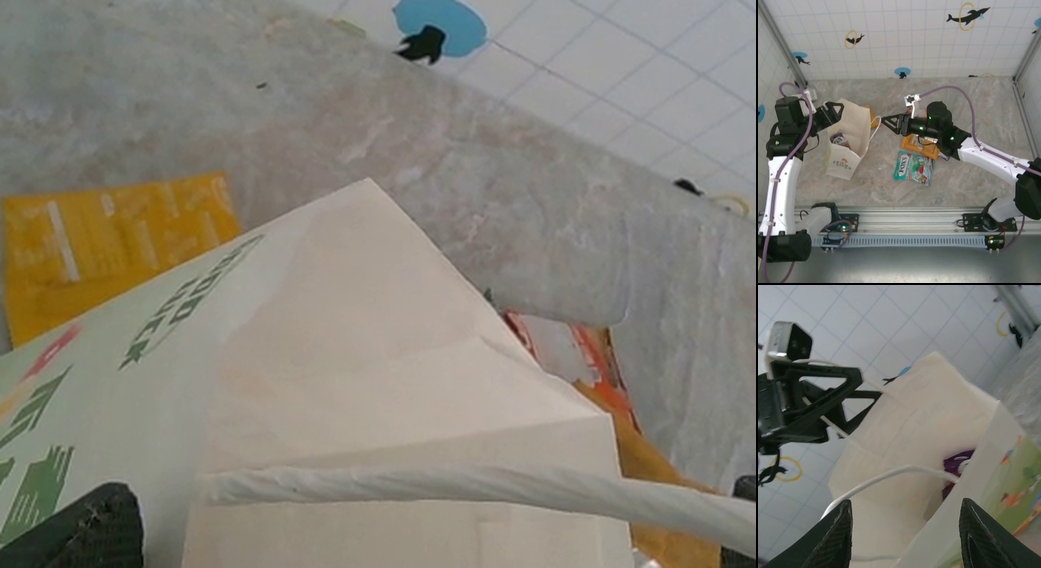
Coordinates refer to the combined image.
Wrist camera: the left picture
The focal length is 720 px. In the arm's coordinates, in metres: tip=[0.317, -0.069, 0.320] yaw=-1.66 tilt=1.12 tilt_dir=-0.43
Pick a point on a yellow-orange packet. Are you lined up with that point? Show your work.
Yellow-orange packet: pixel (113, 238)
Where the gripper would land, going straight down: (432, 518)
Gap right in the image ≈ -0.012 m
Gap up in the image ≈ 0.193 m
Image right, in the arm's axes = (cos(yaw), sin(yaw)) = (cos(-1.66), sin(-1.66)) = (-0.089, -0.996)
Image up, in the arm's axes = (-sin(yaw), cos(yaw)) = (0.996, -0.089)
Move = gap right * image right + gap up * image up = -0.012 * (-0.089, -0.996) + 0.193 * (0.996, -0.089) = (0.193, -0.005) m
New position = tip + move = (0.317, -0.069) + (0.193, -0.005) = (0.510, -0.074) m
Length of the move = sqrt(0.193^2 + (-0.005)^2) = 0.193 m
Lined up (within 0.02 m)? 0.193 >= 0.02, so no
